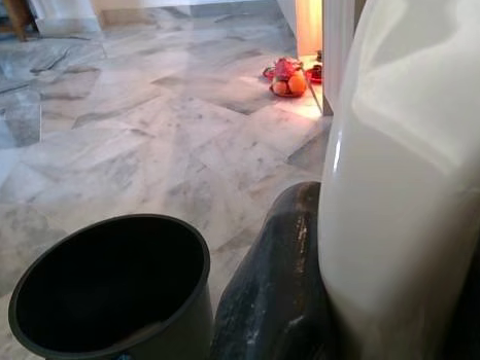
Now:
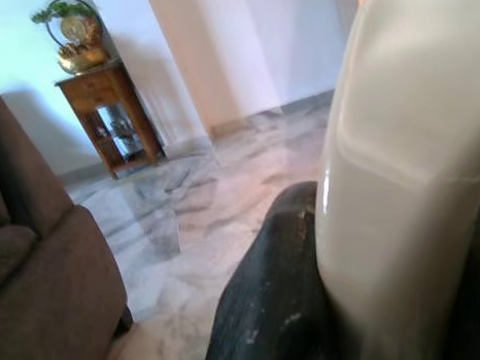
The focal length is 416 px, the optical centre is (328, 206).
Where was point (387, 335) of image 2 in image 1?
on the gripper
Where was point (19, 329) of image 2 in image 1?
out of view
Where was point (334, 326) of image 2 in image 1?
on the gripper
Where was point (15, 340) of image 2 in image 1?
out of view
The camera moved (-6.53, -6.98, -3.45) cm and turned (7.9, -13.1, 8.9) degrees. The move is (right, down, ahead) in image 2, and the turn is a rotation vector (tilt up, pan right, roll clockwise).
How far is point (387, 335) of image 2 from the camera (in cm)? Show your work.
Same point in image 1: it moves with the camera, so can't triangulate
Depth ≈ 6.2 cm
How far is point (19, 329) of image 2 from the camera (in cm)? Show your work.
Same point in image 1: out of view, so can't triangulate
Depth ≈ 87.2 cm
